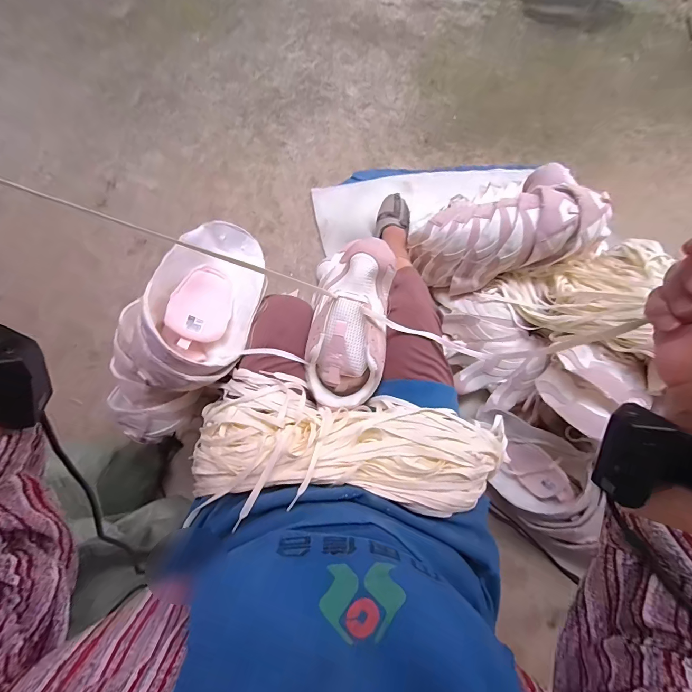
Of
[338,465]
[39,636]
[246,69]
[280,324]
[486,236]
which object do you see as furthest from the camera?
[246,69]

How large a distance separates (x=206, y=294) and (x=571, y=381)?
64.4cm

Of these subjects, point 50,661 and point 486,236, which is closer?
point 50,661

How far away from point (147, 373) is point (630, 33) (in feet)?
6.435

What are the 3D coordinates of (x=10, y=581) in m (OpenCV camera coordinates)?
(-0.224, 0.157, 0.227)

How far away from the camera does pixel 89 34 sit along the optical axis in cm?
124.6

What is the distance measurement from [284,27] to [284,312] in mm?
1330

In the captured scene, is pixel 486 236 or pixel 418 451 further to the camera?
pixel 486 236

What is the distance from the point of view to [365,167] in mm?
1058

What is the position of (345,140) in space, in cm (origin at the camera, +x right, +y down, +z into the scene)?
(-0.3, -65.1, 107.5)

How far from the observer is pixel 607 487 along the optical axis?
253 millimetres

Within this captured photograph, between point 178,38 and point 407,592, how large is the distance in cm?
173.6

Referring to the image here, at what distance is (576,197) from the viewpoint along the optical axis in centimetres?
65.9

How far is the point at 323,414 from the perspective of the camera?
46.5cm

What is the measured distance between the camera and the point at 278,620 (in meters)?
0.250

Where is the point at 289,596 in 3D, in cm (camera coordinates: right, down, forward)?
(-4.5, 19.7, 26.8)

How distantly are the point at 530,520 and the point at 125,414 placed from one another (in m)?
0.760

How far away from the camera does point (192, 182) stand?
106.3cm

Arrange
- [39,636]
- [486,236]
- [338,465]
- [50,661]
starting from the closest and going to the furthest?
[50,661], [39,636], [338,465], [486,236]

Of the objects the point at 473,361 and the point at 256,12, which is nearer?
the point at 473,361

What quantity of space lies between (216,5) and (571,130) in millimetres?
1355

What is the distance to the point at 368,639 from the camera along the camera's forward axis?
23.5 centimetres

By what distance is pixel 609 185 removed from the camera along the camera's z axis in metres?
1.068
